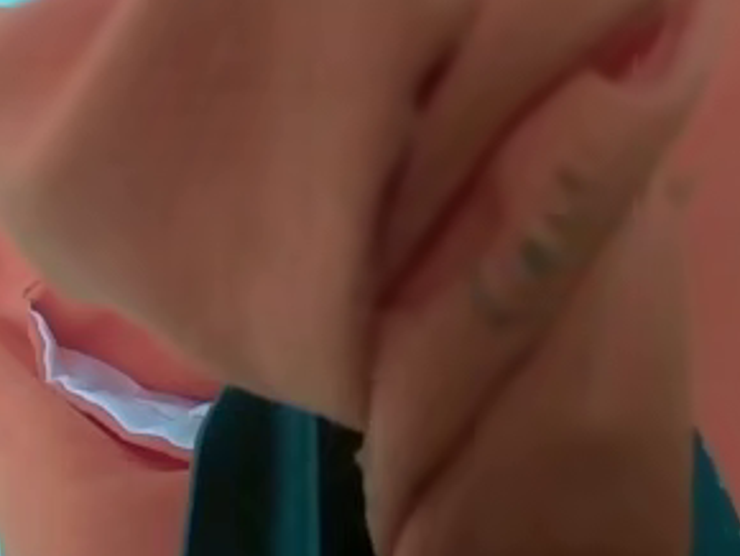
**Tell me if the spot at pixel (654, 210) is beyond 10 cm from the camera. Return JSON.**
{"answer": false}

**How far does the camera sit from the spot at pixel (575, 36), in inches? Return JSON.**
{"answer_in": 2.4}

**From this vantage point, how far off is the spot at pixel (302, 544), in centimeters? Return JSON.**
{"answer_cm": 6.3}

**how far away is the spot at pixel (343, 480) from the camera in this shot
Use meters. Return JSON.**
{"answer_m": 0.068}

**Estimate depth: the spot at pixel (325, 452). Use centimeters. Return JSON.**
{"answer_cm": 6.8}

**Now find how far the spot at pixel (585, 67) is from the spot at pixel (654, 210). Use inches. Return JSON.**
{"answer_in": 0.4}

